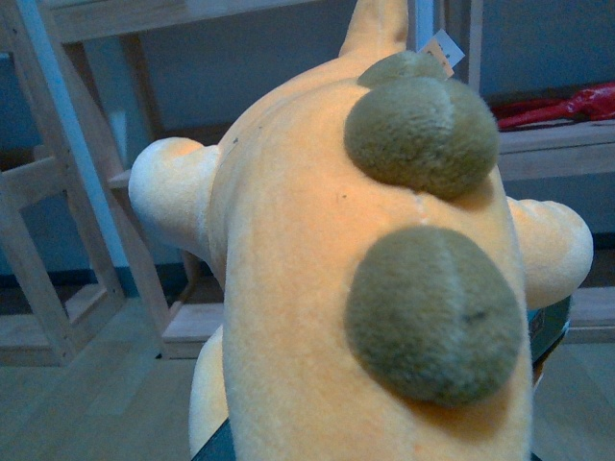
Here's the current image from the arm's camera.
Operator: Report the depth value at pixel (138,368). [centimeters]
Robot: 88.5 centimeters.
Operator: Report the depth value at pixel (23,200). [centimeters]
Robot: 79.0 centimeters.
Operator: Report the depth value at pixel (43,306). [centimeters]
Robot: 84.7 centimeters.
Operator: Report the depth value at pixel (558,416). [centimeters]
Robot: 64.5 centimeters.
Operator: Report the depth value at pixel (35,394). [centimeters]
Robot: 84.9 centimeters.
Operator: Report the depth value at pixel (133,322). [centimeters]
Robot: 103.3 centimeters.
